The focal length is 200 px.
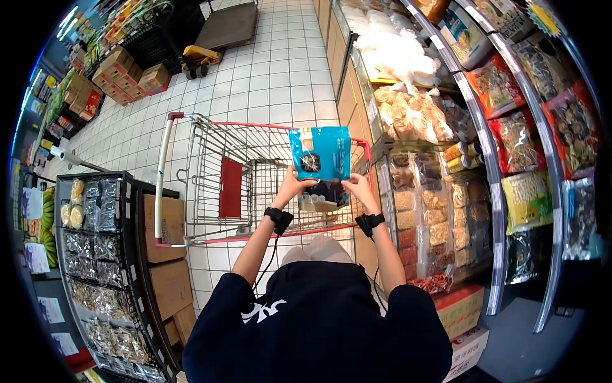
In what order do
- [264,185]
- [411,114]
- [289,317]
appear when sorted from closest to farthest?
[289,317], [411,114], [264,185]

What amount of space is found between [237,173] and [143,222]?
0.837 meters

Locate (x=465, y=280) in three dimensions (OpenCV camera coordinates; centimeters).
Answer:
(76.2, 45.3, 65.7)

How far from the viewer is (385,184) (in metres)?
0.761

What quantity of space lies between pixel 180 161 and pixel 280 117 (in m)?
1.092

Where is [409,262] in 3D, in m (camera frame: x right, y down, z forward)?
(0.414, 0.310, 0.707)

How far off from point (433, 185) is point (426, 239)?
9.47 inches

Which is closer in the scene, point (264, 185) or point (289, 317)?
point (289, 317)

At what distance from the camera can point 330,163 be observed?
585mm

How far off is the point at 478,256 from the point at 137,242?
2.042 m

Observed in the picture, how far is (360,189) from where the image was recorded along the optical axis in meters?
0.537

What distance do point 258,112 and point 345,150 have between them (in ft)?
4.580

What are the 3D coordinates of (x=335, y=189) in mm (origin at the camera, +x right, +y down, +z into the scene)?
(85, 2, 657)

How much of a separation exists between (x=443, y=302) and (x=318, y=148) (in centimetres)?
87.0

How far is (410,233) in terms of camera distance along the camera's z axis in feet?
2.382

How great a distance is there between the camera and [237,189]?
891 mm

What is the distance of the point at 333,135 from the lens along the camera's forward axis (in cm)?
58.0

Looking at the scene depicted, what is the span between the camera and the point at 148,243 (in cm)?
95.3

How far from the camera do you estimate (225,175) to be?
31.54 inches

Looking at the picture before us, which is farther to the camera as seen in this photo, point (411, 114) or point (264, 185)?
point (264, 185)

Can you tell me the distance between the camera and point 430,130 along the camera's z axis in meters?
0.720

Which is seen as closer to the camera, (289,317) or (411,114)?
(289,317)

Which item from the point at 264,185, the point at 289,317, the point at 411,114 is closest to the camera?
the point at 289,317
